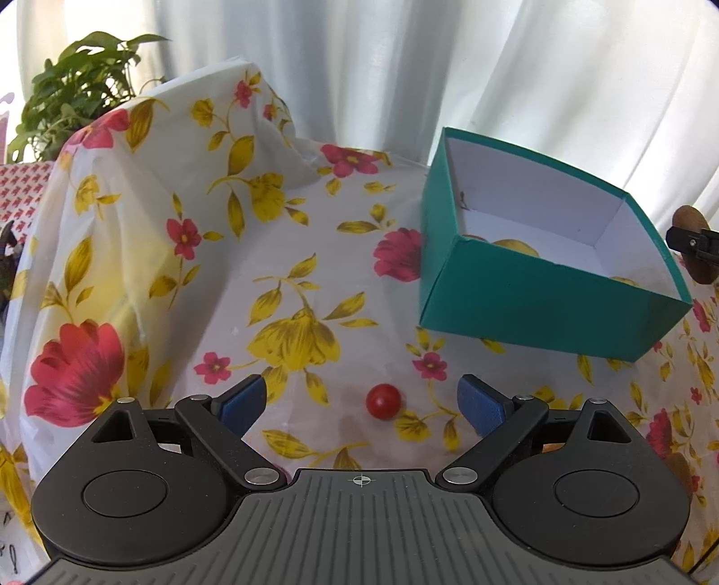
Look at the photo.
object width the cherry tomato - 2.7 centimetres
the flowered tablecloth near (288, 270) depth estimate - 32.3 centimetres
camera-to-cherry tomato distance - 23.2 centimetres
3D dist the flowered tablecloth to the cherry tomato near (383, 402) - 16.1 centimetres
